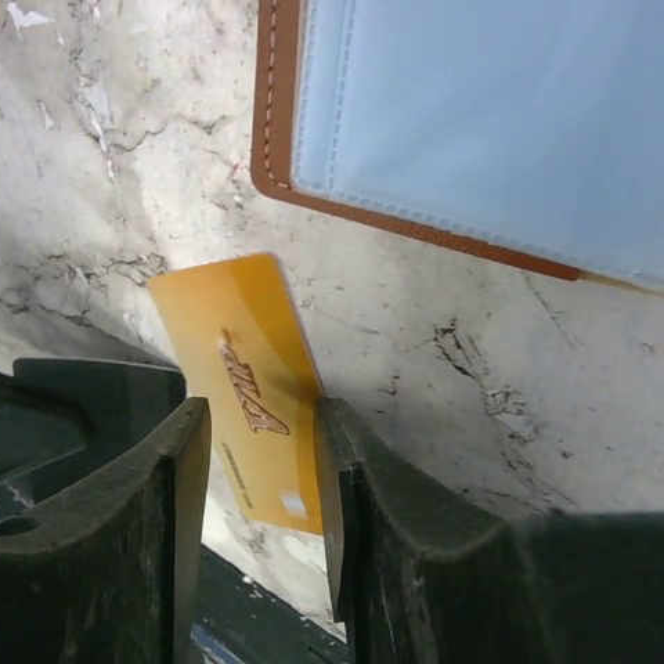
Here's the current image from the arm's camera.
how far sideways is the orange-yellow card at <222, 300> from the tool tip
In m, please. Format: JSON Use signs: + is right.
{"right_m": -0.012}
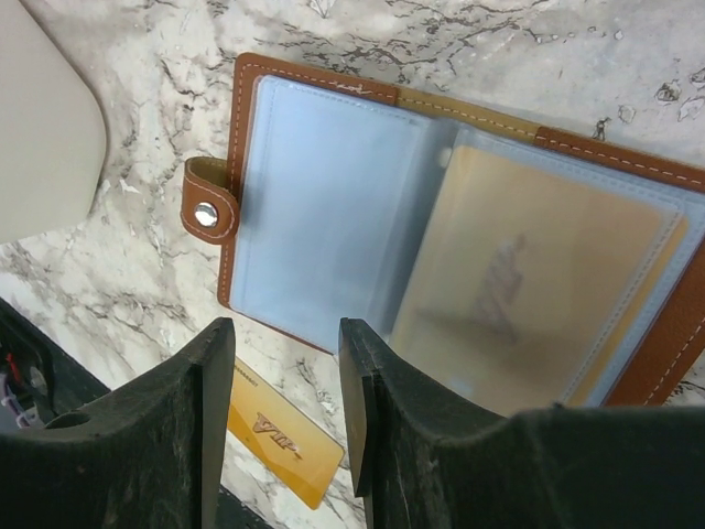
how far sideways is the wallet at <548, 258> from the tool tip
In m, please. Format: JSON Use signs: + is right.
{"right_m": 0.072}
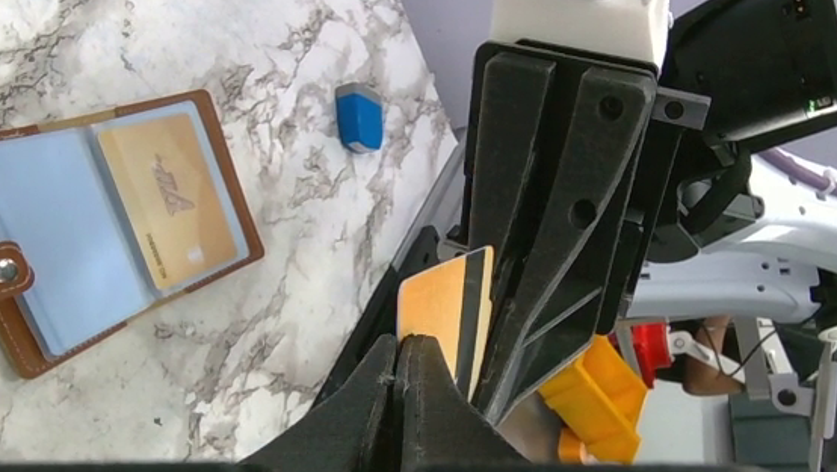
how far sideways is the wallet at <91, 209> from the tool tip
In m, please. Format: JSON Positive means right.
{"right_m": -0.157}
